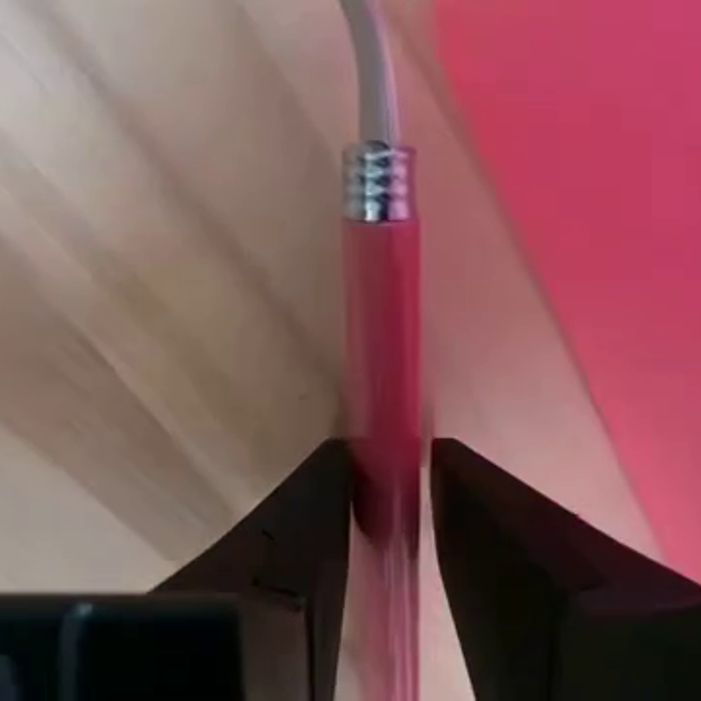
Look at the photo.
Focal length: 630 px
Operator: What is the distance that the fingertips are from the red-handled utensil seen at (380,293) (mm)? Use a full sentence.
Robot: The Euclidean distance from the gripper fingertips to the red-handled utensil seen at (380,293) is 32 millimeters.
